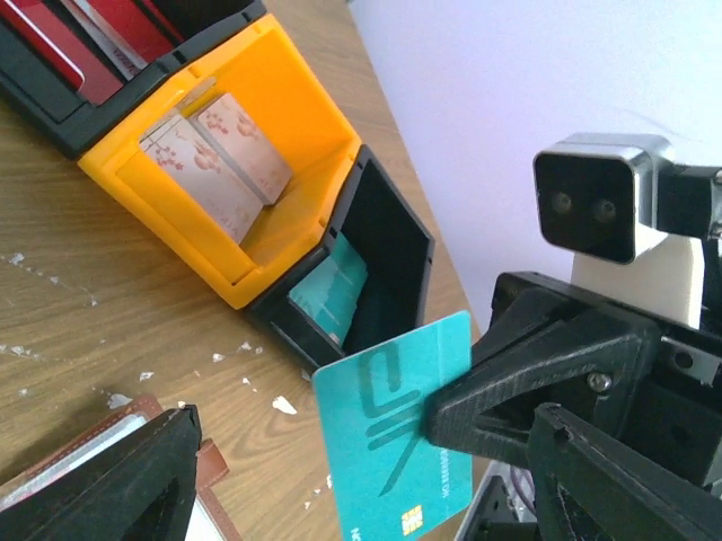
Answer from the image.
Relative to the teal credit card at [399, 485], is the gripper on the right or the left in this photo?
left
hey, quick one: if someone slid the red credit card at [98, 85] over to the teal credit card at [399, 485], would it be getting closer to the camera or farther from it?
closer
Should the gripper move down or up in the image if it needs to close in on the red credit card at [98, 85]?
up
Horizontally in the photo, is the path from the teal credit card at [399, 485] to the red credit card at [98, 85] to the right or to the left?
left
